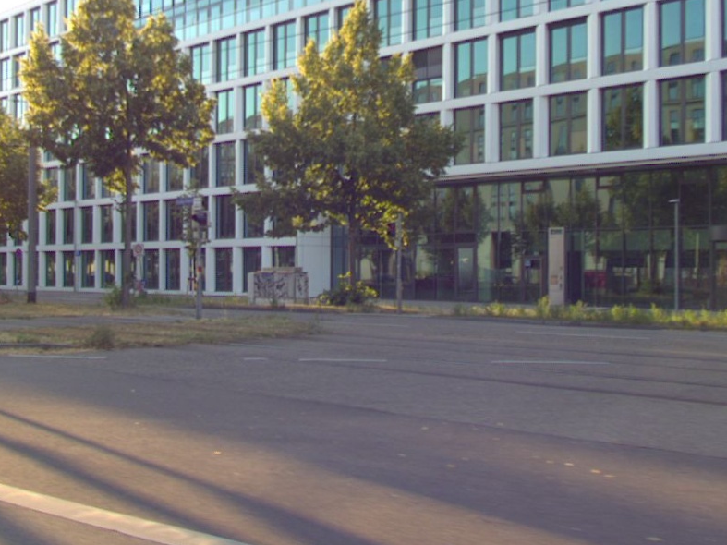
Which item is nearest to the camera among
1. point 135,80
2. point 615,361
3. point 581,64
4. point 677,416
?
point 677,416

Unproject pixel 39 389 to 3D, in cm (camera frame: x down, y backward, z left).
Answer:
(133, -1046, 380)

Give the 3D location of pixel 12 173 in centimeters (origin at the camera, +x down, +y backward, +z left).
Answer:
(-365, -3349, 1329)

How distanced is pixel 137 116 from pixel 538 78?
78.7 feet

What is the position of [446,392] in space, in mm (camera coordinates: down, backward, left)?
(1256, -10230, -874)

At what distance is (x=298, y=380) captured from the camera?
11181 millimetres

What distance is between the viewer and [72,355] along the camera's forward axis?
47.1 ft

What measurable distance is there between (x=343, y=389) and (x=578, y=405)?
2574 millimetres

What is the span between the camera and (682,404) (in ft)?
31.0

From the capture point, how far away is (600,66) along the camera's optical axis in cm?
4403

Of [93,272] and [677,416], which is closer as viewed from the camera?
[677,416]

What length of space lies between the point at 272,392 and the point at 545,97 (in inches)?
1480

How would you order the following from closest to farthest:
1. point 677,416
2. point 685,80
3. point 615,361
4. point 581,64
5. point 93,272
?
point 677,416, point 615,361, point 685,80, point 581,64, point 93,272

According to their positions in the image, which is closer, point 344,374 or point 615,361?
point 344,374

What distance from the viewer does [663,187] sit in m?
55.6

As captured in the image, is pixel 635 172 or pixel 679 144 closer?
pixel 679 144

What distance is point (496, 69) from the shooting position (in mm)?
47271

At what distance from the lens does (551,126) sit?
45624 mm

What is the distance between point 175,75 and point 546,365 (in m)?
18.9

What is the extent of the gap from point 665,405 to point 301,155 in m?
27.5

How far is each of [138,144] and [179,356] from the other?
1554 cm

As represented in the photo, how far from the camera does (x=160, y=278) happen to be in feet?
211

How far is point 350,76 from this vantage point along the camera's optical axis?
34.9m
